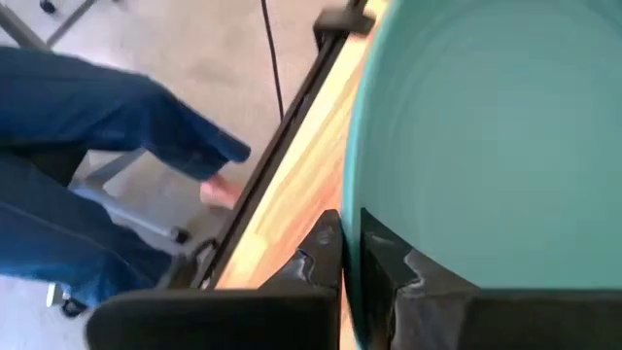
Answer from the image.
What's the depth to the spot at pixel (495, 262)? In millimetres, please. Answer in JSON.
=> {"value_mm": 140}
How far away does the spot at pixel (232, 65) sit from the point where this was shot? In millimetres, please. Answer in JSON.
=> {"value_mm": 1221}
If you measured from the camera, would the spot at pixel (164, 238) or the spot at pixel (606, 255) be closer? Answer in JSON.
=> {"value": "spot at pixel (606, 255)"}
